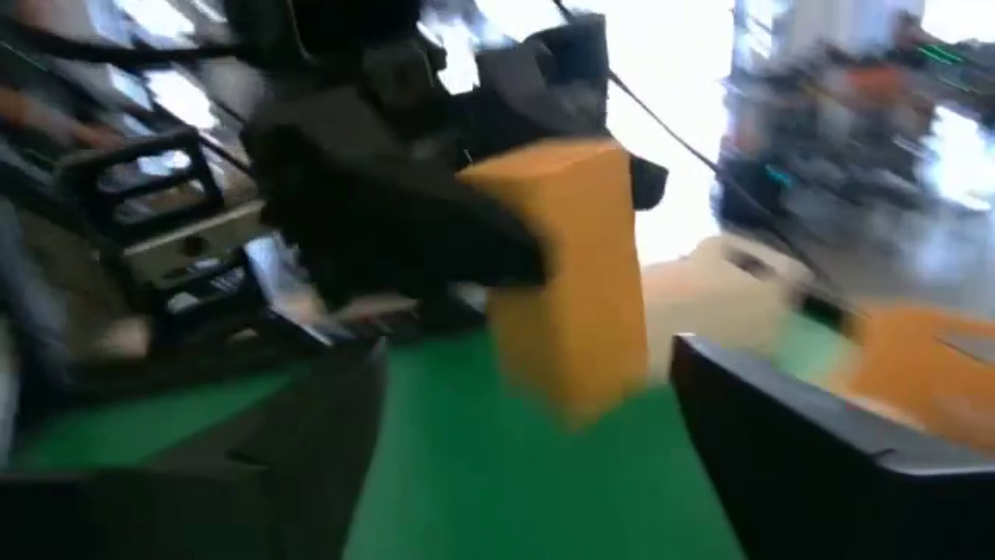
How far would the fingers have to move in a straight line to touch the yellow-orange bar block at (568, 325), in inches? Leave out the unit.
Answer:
0.4
